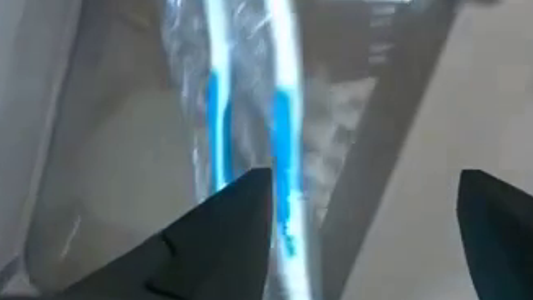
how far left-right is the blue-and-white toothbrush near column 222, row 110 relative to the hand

0.040 m left

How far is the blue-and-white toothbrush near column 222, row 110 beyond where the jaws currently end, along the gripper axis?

0.058 m

